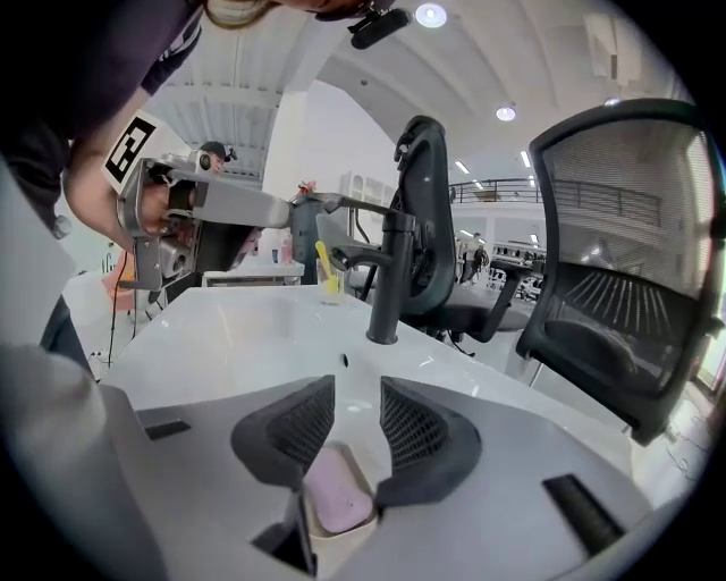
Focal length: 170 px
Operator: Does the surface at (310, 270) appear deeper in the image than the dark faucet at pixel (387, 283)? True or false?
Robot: True
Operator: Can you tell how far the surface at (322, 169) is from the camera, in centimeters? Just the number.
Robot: 214.3
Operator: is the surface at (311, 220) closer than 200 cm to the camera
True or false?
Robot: True
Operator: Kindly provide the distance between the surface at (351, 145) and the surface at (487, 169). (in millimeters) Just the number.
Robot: 4242
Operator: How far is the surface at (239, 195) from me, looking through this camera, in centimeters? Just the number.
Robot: 10.0
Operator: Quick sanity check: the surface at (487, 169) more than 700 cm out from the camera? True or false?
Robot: False
